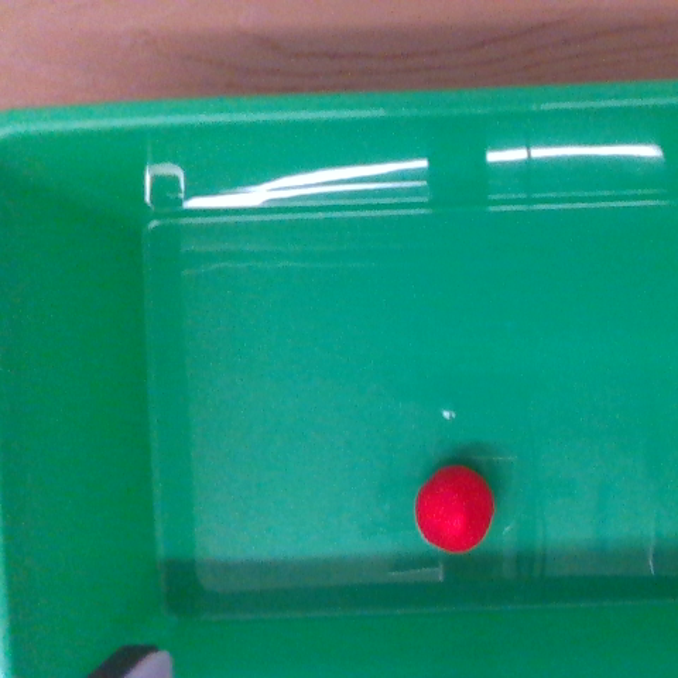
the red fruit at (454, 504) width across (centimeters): 2.9
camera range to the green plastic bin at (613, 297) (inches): 12.8
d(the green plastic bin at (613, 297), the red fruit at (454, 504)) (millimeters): 98
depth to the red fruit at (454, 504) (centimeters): 31.4
